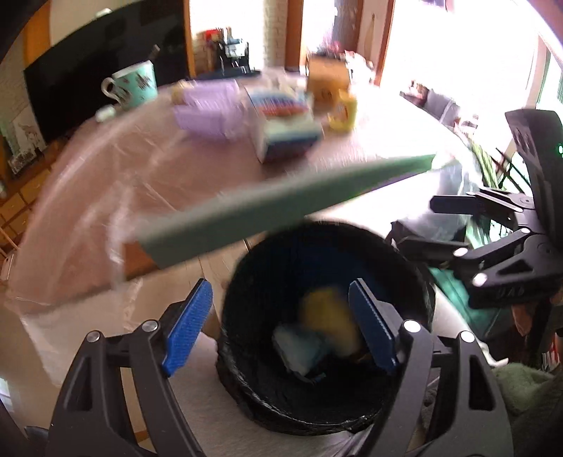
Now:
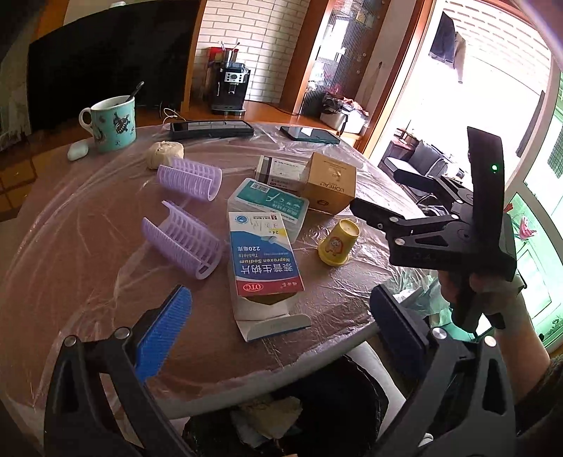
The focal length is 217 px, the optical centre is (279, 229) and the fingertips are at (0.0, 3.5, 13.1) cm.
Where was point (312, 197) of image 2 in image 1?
[316, 89]
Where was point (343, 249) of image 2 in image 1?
[348, 116]
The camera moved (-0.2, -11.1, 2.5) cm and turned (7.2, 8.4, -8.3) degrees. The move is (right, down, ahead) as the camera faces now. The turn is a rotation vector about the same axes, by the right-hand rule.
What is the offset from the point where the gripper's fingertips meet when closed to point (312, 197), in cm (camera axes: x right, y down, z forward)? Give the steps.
In image 1: (316, 89)
Lens distortion: too large to triangulate
Depth by eye ≈ 24.4 cm
Right of the camera = (x - centre x) × depth / focal length = (312 - 279) × 24.4 / 217 = 3.7 cm
Down from the camera = (y - centre y) × depth / focal length = (197 - 229) × 24.4 / 217 = -3.6 cm
Offset = (right, down, depth) - fingertips = (3.7, -3.6, 24.4) - (0.0, 3.5, 13.1) = (3.7, -7.1, 11.3) cm
Would closing now pinch that exact spot? no
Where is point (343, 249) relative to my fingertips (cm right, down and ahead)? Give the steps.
In image 1: (348, 116)
Lens distortion: too large to triangulate
Depth by eye ≈ 20.4 cm
Right of the camera ≈ 6.3 cm
Down from the camera ≈ 2.0 cm
Offset = (right, down, depth) - fingertips = (6.3, 2.0, 20.4) - (0.0, 3.5, 13.1) = (6.3, -1.5, 7.3) cm
Would closing now pinch that exact spot? no
